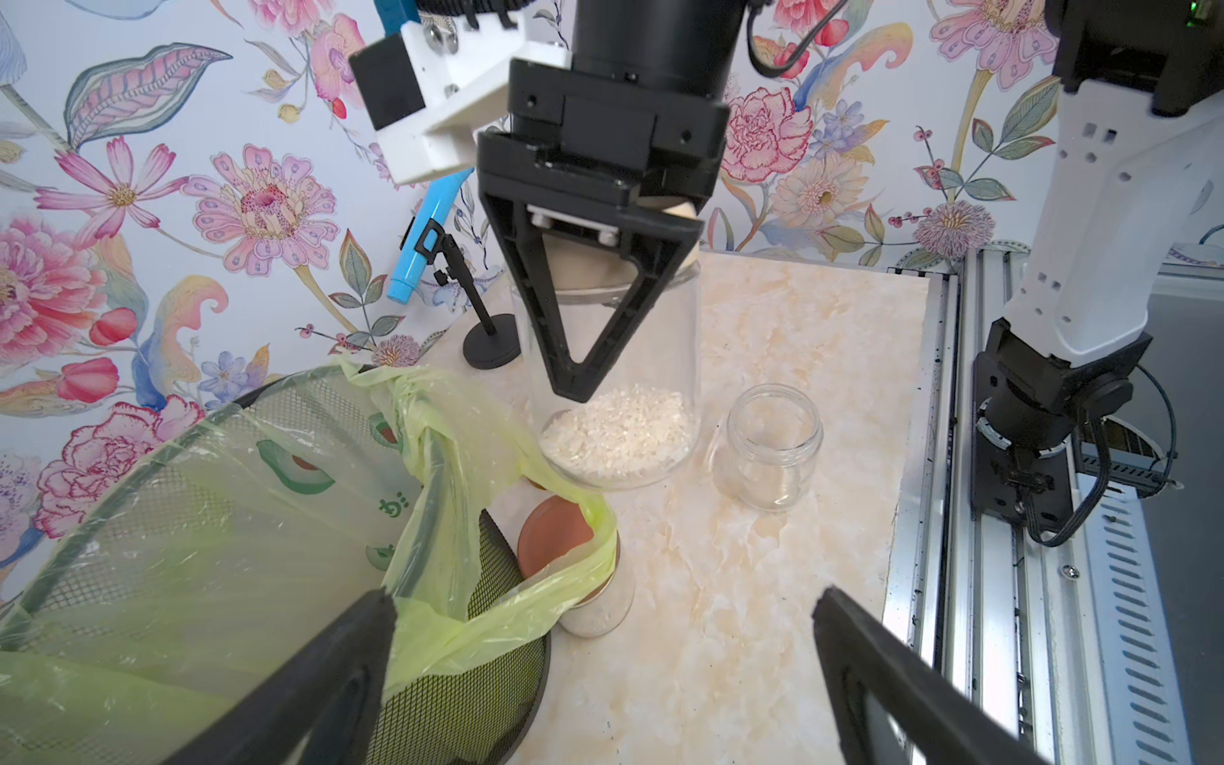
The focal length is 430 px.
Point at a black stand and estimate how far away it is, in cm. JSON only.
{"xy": [491, 343], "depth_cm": 69.4}
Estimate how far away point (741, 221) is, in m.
0.784
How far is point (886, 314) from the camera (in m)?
0.585
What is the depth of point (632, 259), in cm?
12.2
